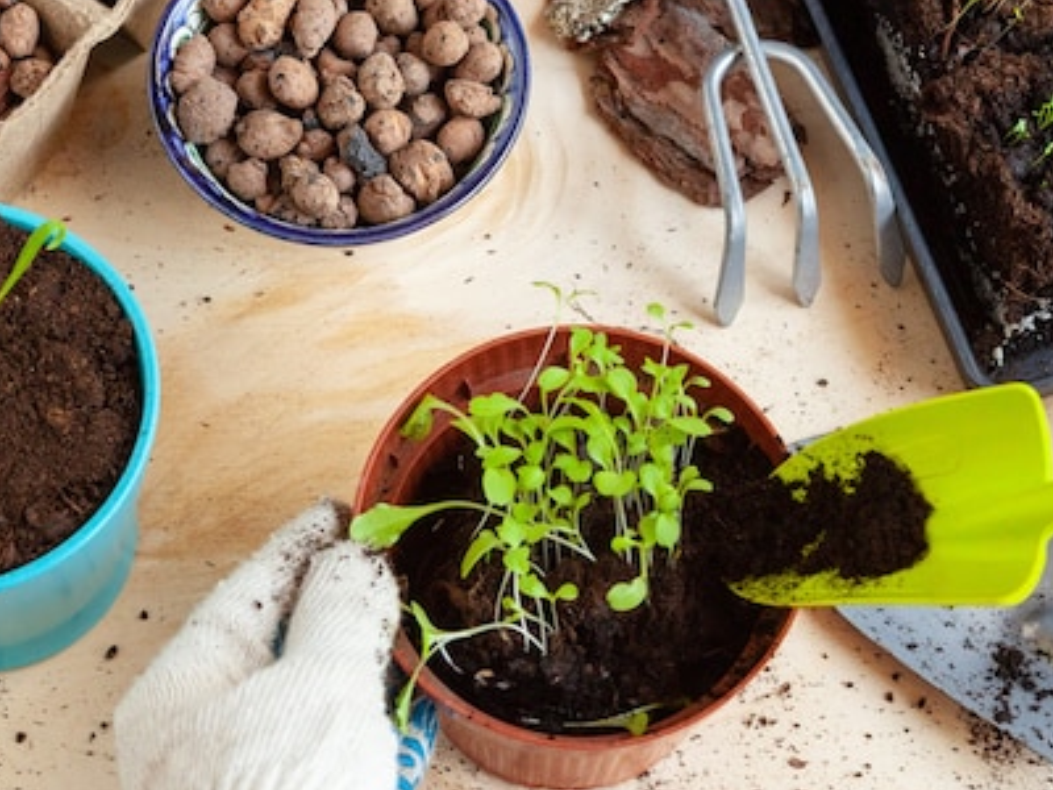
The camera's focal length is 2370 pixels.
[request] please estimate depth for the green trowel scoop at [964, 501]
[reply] Somewhere near 709 millimeters.
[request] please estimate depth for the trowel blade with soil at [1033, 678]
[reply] Somewhere near 832 millimeters.
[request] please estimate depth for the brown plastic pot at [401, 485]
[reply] Somewhere near 775 millimeters.
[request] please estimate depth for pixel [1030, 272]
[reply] Somewhere near 844 millimeters.
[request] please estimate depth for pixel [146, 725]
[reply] Somewhere near 746 millimeters.
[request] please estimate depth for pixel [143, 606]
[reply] Somewhere near 838 millimeters.
